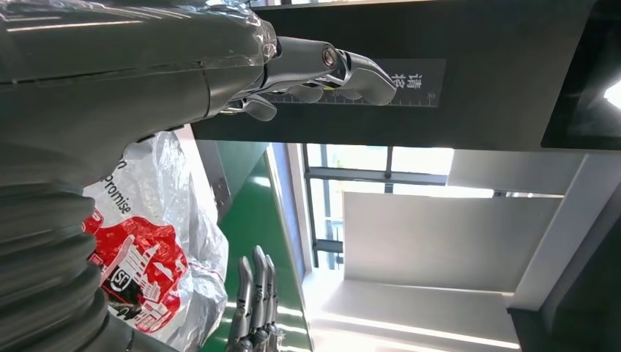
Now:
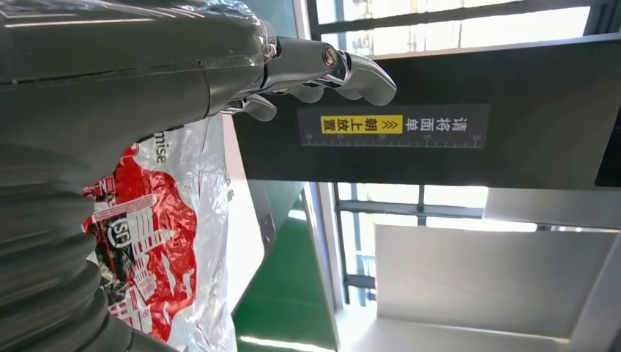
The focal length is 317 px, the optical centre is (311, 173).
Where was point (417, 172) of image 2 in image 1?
[375, 132]
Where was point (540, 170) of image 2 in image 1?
[491, 131]
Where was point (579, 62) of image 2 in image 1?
[535, 16]
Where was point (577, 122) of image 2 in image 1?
[529, 80]
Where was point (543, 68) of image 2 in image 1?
[499, 21]
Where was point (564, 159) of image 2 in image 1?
[514, 119]
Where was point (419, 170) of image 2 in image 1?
[378, 130]
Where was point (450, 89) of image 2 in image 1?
[405, 42]
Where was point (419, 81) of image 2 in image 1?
[374, 33]
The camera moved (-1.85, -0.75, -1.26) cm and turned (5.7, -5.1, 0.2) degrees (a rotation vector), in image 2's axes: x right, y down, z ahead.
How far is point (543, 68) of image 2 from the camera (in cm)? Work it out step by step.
Match in image 1: (499, 21)
Lens distortion: small
Corrected for the turn = (499, 21) rotated by (-5.7, 5.1, -0.2) degrees = (530, 50)
Parallax in y = 50 - 68 = -18 px
Pixels from centre = 50 - 173 = -123 px
Depth = (focal length * move down - pixels from centre * move ahead) / parallax = (317 * (-0.75) - (-123) * (-1.26)) / (-18) = (-237.75 - 154.98) / (-18) = -392.73 / (-18) = 21.8 cm
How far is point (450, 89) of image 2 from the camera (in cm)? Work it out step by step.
Match in image 1: (405, 42)
Lens distortion: small
Corrected for the turn = (405, 42) rotated by (-5.7, 5.1, -0.2) degrees = (432, 74)
Parallax in x = 432 - 450 = -18 px
Pixels from centre = 432 - 311 = 121 px
Depth = (focal length * move right - pixels from centre * move ahead) / parallax = (317 * (-1.85) - 121 * (-1.26)) / (-18) = (-586.45 - (-152.46)) / (-18) = -433.99 / (-18) = 24.1 cm
